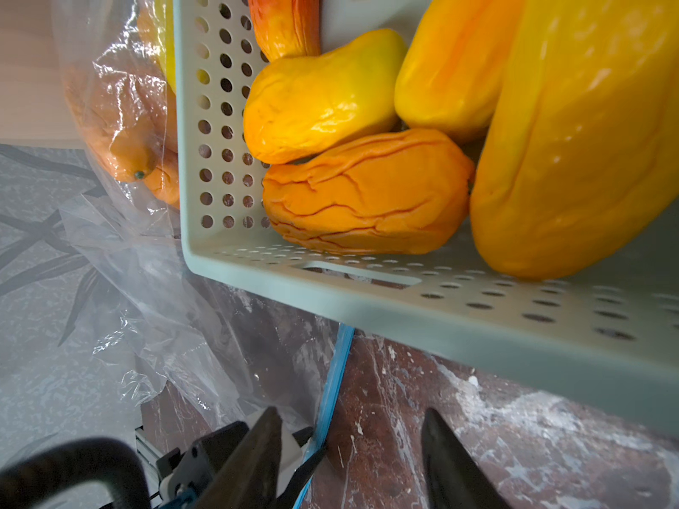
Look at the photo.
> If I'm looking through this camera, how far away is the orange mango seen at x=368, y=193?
4.7 inches
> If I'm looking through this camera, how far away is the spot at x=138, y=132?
9.7 inches
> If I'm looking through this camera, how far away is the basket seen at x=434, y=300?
3.6 inches
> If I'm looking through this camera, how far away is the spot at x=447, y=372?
6.4 inches
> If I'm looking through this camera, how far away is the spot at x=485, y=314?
3.1 inches
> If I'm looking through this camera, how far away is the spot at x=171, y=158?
10.6 inches
